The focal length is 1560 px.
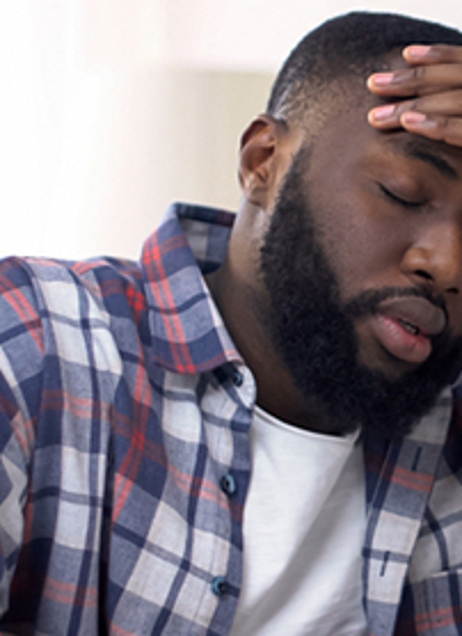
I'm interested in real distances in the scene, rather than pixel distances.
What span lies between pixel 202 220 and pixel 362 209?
25cm

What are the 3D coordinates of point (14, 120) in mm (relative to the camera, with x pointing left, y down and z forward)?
(415, -379, 3040)

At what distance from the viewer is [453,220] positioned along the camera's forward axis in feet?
3.90

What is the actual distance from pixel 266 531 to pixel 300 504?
0.04 metres

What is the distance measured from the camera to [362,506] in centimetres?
129

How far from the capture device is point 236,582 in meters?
1.16

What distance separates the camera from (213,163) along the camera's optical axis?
1.96 meters

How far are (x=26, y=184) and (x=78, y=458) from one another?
76.0 inches

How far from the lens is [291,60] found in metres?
1.41

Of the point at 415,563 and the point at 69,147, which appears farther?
the point at 69,147

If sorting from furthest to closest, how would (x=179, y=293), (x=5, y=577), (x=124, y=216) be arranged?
(x=124, y=216) → (x=179, y=293) → (x=5, y=577)

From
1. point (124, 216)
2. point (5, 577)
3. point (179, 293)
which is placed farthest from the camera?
point (124, 216)

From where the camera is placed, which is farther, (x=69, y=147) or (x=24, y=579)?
(x=69, y=147)

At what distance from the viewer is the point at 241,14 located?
353 centimetres

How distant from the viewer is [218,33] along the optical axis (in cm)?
355

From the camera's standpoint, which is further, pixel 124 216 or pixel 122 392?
pixel 124 216

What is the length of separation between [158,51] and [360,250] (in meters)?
2.41

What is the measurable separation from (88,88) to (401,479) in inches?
37.0

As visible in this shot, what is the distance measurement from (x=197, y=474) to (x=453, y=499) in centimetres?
25

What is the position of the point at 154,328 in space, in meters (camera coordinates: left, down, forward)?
(0.06, 0.01, 1.24)

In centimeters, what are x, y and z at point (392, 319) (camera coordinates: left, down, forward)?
(-12, 0, 121)

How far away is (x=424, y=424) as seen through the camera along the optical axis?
4.32ft

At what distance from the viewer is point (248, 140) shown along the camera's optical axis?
1398 mm
